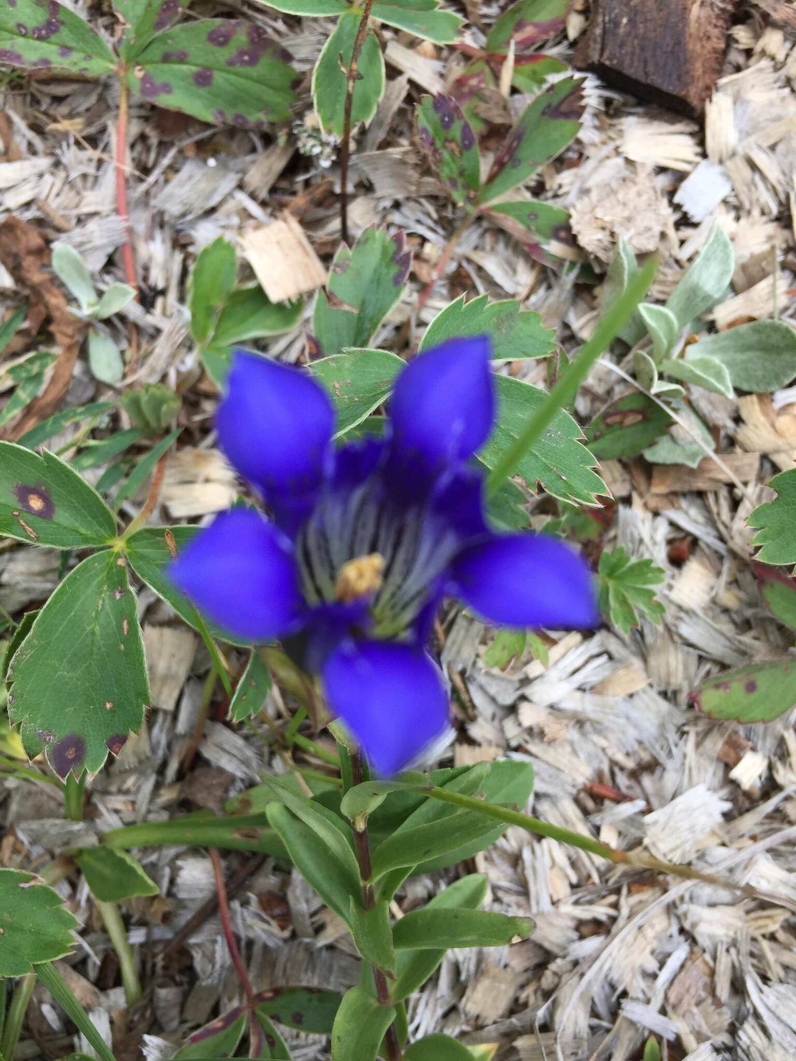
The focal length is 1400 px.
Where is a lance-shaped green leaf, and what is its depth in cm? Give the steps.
Position in the image: (81, 670)
Edges: (61, 776), (104, 553)
Apparent size = √((104 - 61)² + (776 - 553)²) = 227 px
Actual size ≈ 3.7 cm
Distance = focal length × actual size / apparent size = 1400 × 3.7 / 227 = 22.8 cm
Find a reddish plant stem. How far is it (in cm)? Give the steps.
Position in the image: (122, 182)
Edges: (120, 69), (137, 296)
Apparent size = √((137 - 120)² + (296 - 69)²) = 228 px
Actual size ≈ 4.7 cm
Distance = focal length × actual size / apparent size = 1400 × 4.7 / 228 = 28.9 cm
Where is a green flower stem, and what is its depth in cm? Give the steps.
Position in the image: (578, 839)
Edges: (415, 788), (759, 897)
Apparent size = √((759 - 415)² + (897 - 788)²) = 361 px
Actual size ≈ 4.6 cm
Distance = focal length × actual size / apparent size = 1400 × 4.6 / 361 = 17.8 cm
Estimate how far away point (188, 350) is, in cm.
28.1
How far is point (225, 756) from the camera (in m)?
0.263
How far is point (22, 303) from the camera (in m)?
0.282
